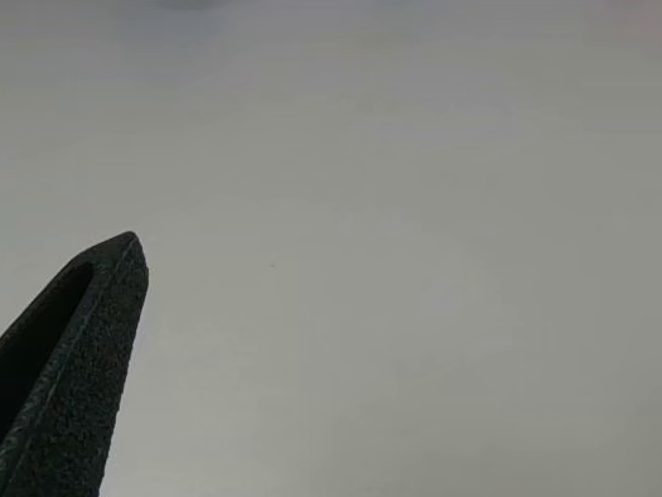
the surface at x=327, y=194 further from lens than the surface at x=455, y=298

Yes.

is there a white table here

Yes.

